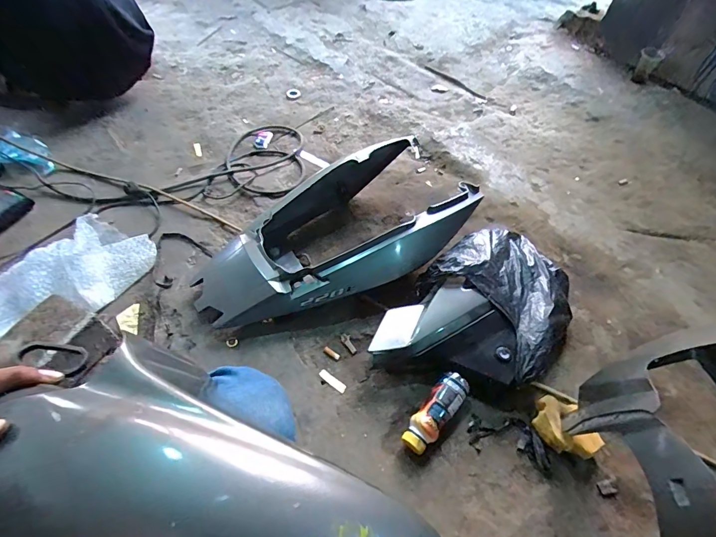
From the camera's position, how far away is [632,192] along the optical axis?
1034 mm

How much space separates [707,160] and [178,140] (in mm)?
1536

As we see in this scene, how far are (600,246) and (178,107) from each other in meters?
1.279

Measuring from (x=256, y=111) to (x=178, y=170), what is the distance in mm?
337

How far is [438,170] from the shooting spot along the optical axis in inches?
42.97

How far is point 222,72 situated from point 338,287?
1.057 meters

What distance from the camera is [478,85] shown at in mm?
1381

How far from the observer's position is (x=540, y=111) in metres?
1.262

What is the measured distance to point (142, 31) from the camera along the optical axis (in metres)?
1.159

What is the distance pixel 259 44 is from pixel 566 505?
5.539 feet

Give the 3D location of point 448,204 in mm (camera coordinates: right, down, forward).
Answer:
(193, -135, 816)

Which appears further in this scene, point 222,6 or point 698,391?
point 222,6

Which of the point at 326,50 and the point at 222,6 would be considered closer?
the point at 326,50

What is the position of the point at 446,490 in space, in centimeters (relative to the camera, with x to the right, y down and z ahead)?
(14.0, 35.3, 61.2)

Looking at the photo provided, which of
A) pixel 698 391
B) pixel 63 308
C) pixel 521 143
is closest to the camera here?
pixel 63 308

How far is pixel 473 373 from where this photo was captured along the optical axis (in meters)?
0.676

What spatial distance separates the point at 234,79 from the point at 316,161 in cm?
50.6

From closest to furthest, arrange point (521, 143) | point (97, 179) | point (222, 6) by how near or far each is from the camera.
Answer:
point (97, 179)
point (521, 143)
point (222, 6)

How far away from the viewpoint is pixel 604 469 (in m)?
0.638

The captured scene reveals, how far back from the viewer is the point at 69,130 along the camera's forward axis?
1.120 m

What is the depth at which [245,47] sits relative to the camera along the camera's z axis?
1.537m

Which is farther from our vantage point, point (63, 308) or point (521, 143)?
point (521, 143)

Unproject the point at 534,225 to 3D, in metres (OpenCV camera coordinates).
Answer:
(0.446, -0.108, 0.968)
